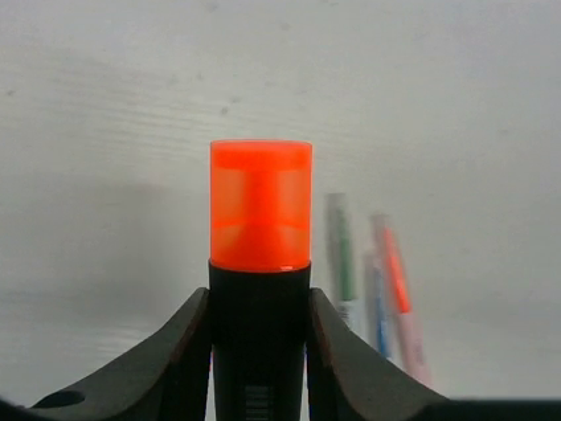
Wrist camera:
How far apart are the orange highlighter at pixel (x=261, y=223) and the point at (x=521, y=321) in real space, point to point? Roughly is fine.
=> The distance is about 23 cm.
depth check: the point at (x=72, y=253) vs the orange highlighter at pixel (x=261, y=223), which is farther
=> It would be the point at (x=72, y=253).
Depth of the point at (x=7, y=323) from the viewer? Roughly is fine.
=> About 20 cm from the camera.
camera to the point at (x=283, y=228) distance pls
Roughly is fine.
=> Close to 13 cm.
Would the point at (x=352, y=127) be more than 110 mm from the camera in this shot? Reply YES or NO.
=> YES
